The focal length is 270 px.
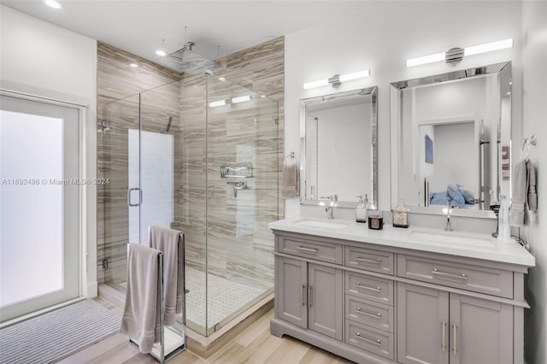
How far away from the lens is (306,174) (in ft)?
8.71

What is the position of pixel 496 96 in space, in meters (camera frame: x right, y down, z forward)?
(1.50, -0.58, 1.80)

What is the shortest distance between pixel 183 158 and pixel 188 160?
7 centimetres

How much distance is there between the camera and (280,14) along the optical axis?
94.9 inches

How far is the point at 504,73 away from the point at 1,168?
397cm

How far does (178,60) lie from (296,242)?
2.48 m

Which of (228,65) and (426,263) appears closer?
(426,263)

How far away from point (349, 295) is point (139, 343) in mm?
1464

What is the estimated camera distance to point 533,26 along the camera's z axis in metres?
1.52

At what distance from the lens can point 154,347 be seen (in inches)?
77.2

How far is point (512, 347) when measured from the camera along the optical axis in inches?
53.6

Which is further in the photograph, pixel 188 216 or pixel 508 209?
pixel 188 216

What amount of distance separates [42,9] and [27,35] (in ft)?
0.91

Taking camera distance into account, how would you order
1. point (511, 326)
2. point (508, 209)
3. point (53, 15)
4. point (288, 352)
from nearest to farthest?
point (511, 326)
point (508, 209)
point (288, 352)
point (53, 15)

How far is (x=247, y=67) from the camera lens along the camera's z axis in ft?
10.2

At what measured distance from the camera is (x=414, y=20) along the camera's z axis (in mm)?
2086

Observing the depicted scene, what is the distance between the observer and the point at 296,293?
2.09 metres

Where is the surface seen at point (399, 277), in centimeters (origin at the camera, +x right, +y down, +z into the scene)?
(79, 59, 167)

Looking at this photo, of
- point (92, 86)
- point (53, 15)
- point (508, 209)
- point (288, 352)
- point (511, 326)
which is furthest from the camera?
point (92, 86)

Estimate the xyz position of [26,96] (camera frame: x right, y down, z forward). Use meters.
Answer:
(-2.24, -0.78, 2.41)

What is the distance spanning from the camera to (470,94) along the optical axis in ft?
6.21

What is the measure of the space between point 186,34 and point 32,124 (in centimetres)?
169

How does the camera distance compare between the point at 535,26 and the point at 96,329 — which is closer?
the point at 535,26
